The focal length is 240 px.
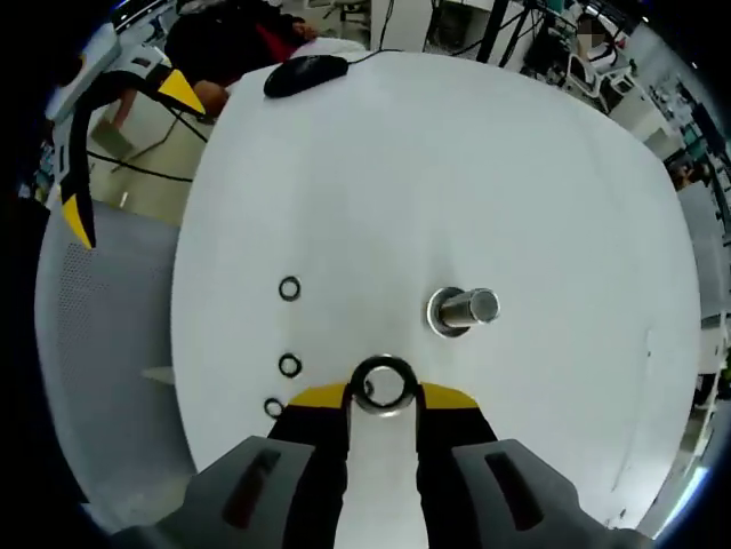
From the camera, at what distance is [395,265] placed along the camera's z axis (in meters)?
0.181

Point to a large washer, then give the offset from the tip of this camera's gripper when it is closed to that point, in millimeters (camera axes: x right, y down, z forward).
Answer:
(383,383), offset (3, 13, 40)

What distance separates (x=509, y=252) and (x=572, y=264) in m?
0.083

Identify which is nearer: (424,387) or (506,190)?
(424,387)

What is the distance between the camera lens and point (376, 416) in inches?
6.30

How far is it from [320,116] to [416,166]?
0.122m

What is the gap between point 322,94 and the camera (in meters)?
0.221

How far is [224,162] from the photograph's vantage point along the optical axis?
0.205 m

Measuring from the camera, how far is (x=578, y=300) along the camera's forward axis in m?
0.175

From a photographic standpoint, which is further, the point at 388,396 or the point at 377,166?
the point at 377,166

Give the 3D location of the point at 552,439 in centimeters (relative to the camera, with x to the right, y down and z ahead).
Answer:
(17.6, 15.7, 14.9)

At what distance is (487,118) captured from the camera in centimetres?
21.5

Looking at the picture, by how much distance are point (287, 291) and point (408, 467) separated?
0.566 ft

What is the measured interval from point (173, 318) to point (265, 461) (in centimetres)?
21.0

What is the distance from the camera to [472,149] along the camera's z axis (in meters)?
0.204

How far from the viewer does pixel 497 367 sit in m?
0.166

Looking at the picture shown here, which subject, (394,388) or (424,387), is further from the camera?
(394,388)

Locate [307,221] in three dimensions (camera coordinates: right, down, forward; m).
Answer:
(-0.054, -0.048, 0.189)
